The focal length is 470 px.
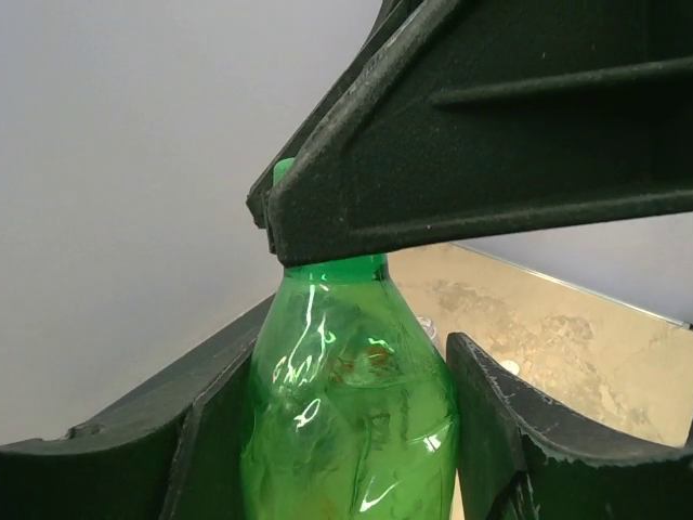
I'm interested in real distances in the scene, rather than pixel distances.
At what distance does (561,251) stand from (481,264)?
6.12 inches

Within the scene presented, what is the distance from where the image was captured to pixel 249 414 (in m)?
0.11

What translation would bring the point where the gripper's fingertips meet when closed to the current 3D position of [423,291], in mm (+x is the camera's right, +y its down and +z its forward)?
(142, 35, 726)

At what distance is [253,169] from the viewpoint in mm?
769

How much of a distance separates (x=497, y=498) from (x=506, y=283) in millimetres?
836

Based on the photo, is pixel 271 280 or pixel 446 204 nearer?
pixel 446 204

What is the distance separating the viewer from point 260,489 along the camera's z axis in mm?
105

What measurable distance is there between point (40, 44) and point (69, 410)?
478 millimetres

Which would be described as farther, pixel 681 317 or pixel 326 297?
pixel 681 317

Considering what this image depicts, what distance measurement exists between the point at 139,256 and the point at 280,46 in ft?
1.23

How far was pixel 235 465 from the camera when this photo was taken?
106mm

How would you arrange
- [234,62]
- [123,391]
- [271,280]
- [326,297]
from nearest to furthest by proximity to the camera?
[326,297]
[234,62]
[123,391]
[271,280]

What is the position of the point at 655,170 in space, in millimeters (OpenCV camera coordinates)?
(59, -17, 84)

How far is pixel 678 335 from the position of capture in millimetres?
719

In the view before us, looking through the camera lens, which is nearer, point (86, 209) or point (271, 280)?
point (86, 209)

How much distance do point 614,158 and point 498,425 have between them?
0.05 metres

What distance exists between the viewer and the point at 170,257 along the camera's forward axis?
0.73m

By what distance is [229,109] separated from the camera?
69.6 cm

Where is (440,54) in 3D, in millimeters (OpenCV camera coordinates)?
(17, -37, 84)

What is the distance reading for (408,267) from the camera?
0.94m

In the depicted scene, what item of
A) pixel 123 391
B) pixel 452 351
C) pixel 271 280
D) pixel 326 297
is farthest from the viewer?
pixel 271 280

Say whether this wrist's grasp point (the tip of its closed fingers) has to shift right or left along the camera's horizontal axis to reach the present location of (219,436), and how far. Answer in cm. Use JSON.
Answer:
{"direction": "left", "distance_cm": 3.1}

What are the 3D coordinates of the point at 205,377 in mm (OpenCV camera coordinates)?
(-30, 25, 103)

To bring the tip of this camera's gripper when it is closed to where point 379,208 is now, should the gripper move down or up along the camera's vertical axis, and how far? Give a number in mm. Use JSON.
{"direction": "up", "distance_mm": 34}

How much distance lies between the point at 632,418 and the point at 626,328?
0.18 meters

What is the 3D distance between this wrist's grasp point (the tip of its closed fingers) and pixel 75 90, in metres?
0.56

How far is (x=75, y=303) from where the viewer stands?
654mm
